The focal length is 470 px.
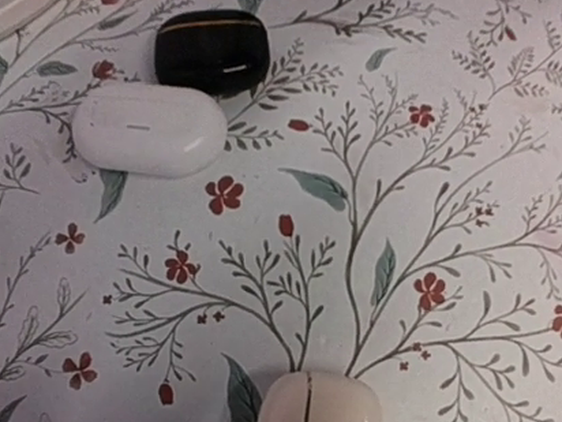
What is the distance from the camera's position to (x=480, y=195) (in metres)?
0.207

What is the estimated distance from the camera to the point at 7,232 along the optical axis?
181mm

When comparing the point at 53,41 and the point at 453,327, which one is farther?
the point at 53,41

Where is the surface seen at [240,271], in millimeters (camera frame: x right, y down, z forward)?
(-16, 24, 184)

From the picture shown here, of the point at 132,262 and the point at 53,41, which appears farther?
the point at 53,41

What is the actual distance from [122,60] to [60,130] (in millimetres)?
47

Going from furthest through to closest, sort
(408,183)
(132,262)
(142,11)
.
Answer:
(142,11) → (408,183) → (132,262)

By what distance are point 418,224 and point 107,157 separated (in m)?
0.135

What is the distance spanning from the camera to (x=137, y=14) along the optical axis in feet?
0.758

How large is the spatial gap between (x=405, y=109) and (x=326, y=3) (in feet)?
0.261

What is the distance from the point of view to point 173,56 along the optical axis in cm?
19.7

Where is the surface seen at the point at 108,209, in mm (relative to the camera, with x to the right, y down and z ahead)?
(-73, -1, 189)

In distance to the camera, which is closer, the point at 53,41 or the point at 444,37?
the point at 53,41

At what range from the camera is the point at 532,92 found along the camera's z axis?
23.6 centimetres

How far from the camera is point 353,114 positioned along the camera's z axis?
21.7cm

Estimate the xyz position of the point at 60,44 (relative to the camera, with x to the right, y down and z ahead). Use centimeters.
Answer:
(-11.8, -9.0, 22.0)

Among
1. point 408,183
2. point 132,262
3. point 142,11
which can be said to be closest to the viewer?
point 132,262

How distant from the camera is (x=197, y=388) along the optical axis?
0.165 meters

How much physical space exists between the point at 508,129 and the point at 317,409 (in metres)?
0.173

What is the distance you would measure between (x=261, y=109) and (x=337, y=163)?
0.043m

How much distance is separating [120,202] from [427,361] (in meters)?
0.144

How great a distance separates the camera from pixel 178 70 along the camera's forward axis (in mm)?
196

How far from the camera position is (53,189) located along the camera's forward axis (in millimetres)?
190
